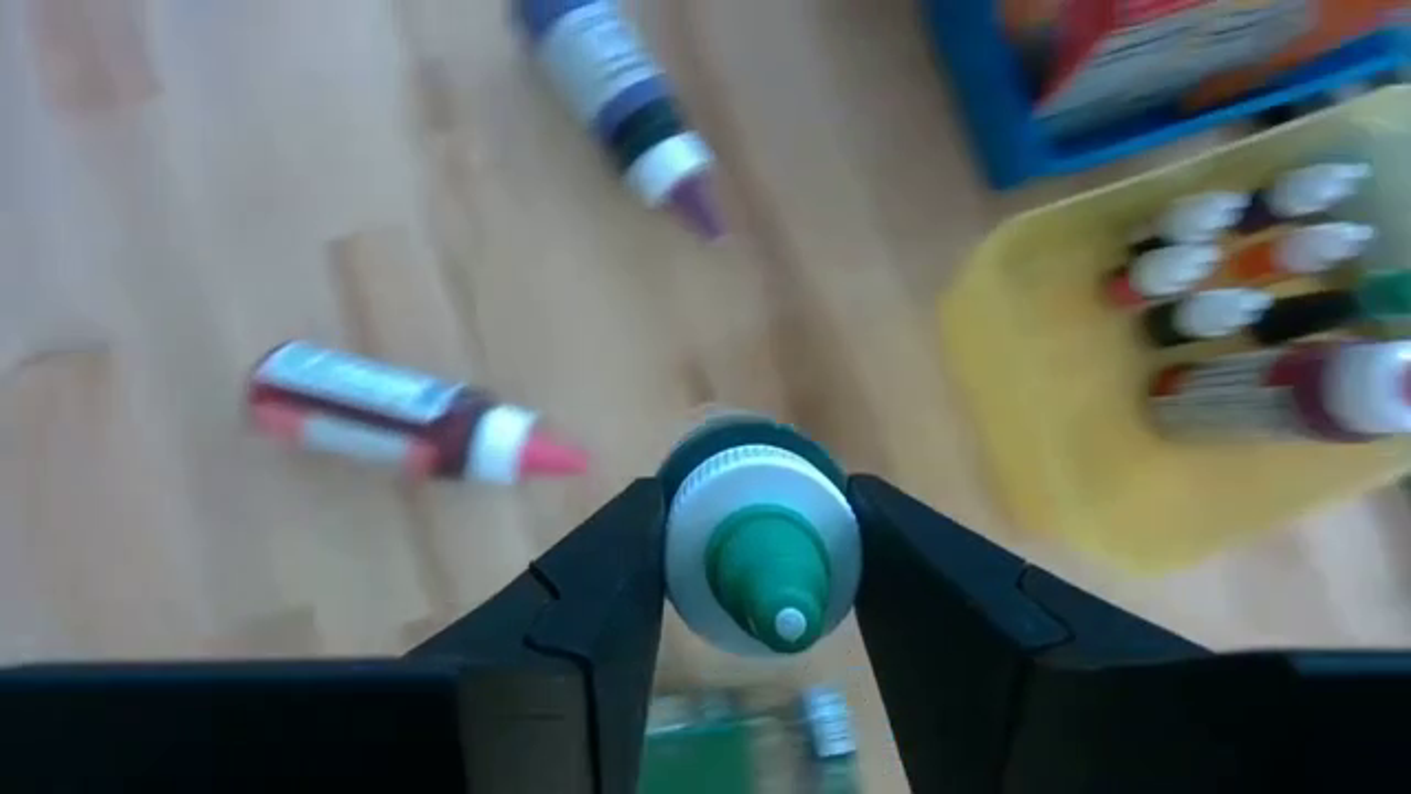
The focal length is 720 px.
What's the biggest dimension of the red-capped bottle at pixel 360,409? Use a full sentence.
The longest measurement of the red-capped bottle at pixel 360,409 is around 0.121 meters.
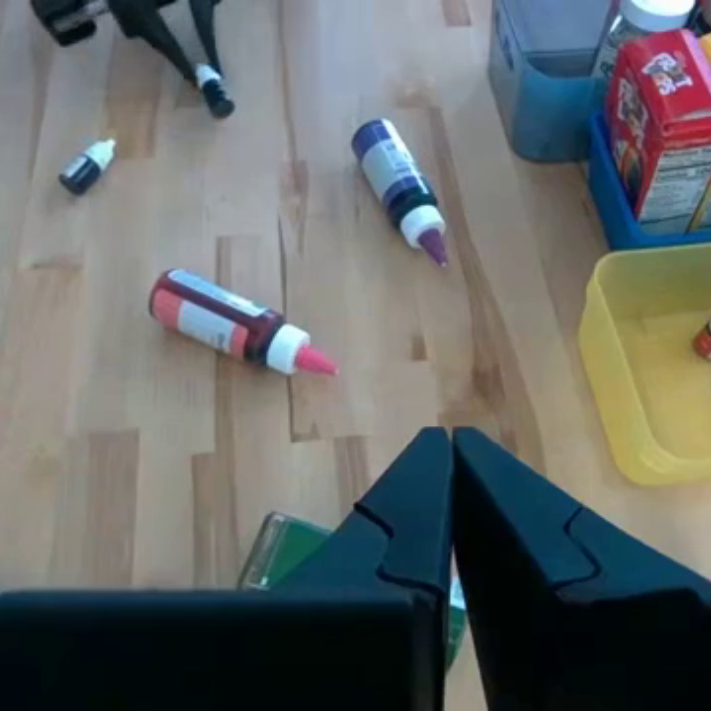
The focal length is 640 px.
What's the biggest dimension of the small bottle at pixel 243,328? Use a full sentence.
The longest measurement of the small bottle at pixel 243,328 is around 0.119 meters.
